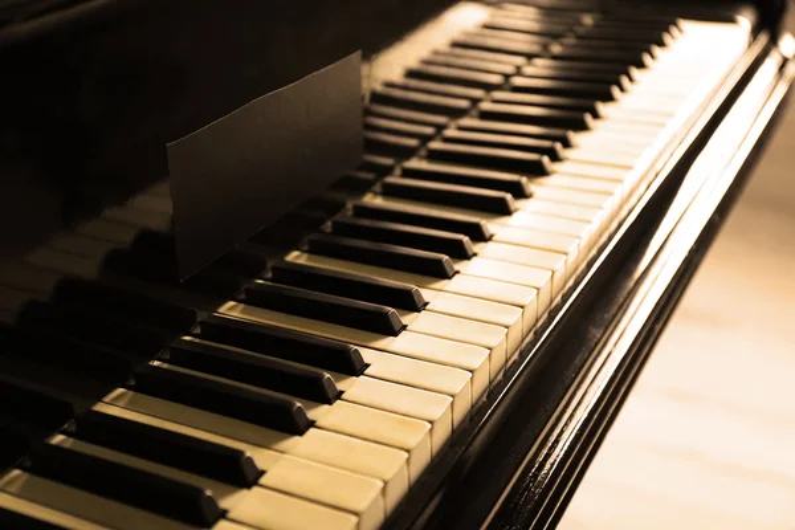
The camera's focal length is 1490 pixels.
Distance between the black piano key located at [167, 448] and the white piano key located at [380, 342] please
roughly 0.135 m
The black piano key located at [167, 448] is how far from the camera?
Somewhere near 0.658 m.
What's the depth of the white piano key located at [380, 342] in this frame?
Estimated at 0.746 m.
